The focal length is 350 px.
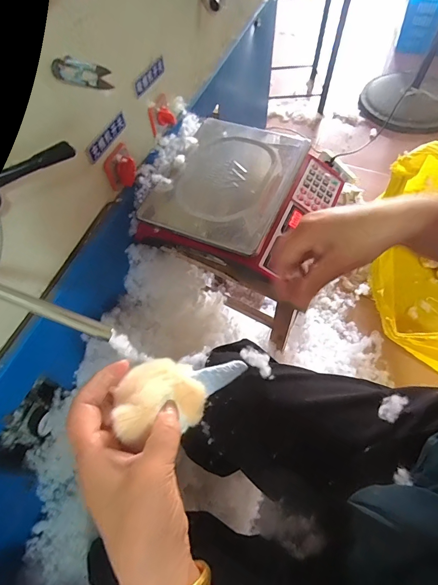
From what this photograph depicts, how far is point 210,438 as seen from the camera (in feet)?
1.424

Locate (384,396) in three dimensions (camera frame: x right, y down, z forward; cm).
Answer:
(19.8, 12.5, 41.6)

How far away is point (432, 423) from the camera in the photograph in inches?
15.23

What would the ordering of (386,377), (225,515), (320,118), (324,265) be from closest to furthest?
(324,265), (225,515), (386,377), (320,118)

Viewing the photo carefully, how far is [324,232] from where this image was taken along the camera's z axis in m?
0.322

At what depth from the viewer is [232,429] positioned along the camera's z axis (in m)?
0.422

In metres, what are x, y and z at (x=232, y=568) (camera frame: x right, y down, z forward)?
(0.018, 0.365, 0.460)

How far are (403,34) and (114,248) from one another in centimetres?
191.7

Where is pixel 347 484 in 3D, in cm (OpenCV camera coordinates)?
(13.9, 20.7, 37.6)

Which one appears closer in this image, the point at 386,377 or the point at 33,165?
the point at 33,165

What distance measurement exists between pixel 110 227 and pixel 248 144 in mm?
306

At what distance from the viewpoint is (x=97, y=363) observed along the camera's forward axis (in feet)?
1.956

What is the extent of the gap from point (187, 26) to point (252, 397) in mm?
738

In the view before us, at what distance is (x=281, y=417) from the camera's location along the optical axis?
414 millimetres

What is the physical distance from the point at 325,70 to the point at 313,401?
61.73 inches

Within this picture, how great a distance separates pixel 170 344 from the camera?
2.181ft

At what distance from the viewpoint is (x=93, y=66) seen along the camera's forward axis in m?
0.468

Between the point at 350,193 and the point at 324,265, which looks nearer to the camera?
the point at 324,265

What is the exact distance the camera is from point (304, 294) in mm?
341

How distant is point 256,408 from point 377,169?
1.296 metres

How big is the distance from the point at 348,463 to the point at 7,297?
37.9cm

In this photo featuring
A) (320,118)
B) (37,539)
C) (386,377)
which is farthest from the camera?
(320,118)
